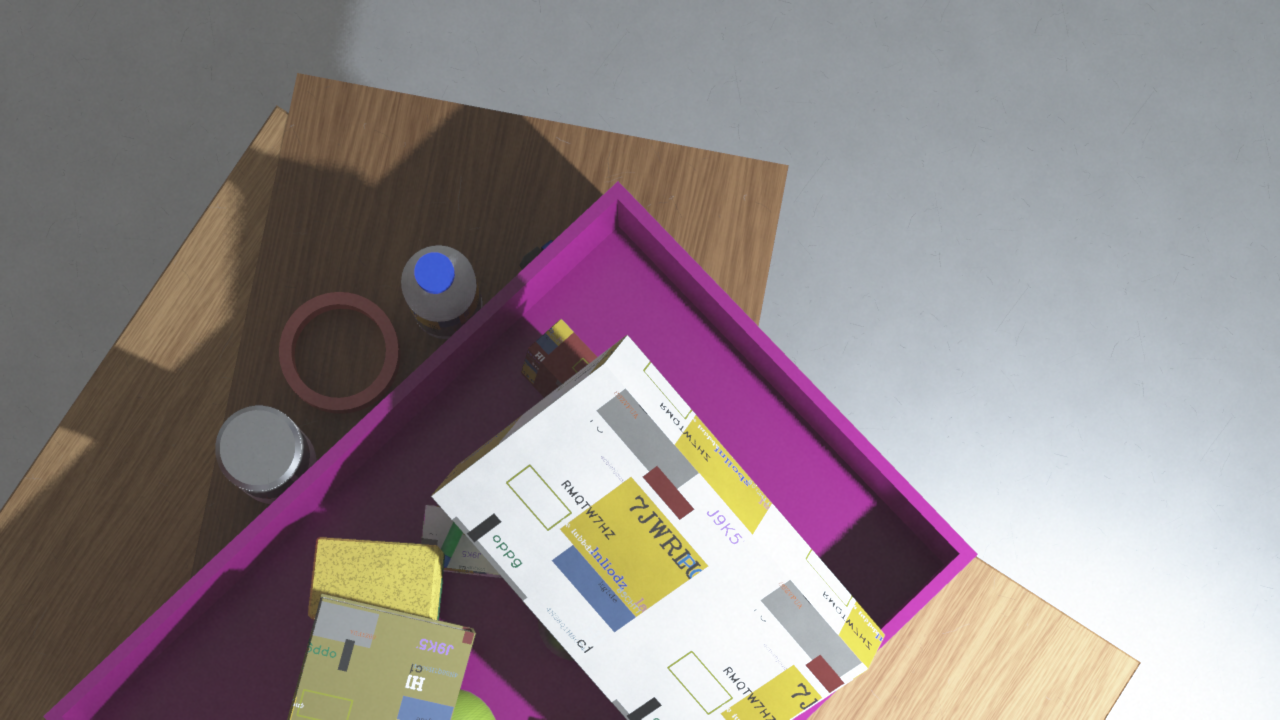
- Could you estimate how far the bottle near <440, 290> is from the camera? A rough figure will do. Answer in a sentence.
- It's 2.3m away.
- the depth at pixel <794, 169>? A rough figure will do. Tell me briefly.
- 3.2m or so.
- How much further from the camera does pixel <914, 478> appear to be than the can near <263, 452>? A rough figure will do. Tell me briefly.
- Looks like 0.8m.
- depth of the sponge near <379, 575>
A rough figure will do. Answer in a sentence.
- That's 2.4m.
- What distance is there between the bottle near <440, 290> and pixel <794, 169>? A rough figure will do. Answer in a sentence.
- It's about 0.9m.
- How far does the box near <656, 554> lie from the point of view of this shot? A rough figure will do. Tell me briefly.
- Somewhere near 2.2m.
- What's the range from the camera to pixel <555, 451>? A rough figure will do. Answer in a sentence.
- Pixel <555, 451> sits about 2.2m away.
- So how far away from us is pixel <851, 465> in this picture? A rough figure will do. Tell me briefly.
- Roughly 2.4m from the viewpoint.
